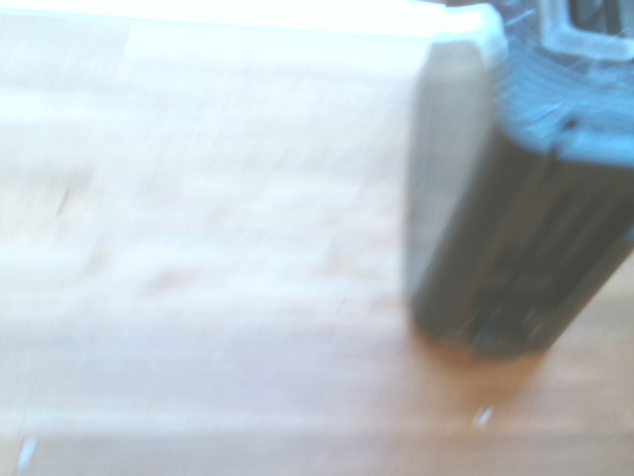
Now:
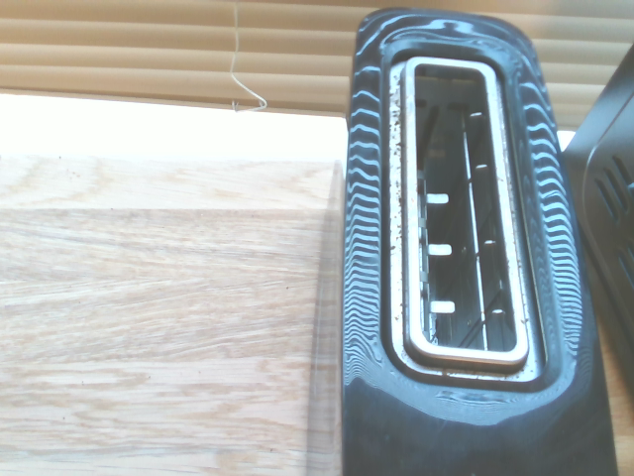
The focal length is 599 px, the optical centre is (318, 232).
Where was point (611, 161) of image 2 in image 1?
out of view
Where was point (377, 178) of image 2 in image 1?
out of view
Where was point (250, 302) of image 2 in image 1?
[345, 157]
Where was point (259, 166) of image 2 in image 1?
[345, 58]
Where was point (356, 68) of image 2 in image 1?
out of view
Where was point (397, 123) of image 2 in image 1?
out of view
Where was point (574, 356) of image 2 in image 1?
out of view
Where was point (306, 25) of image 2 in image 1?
out of view
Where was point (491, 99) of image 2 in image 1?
out of view
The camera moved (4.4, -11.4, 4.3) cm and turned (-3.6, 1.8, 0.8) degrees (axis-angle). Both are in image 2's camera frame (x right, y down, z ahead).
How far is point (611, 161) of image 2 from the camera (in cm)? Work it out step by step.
Match in image 1: out of view, so can't triangulate
Estimated depth ~ 31.8 cm
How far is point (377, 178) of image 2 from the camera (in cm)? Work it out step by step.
Match in image 1: out of view, so can't triangulate
Estimated depth ~ 21.8 cm
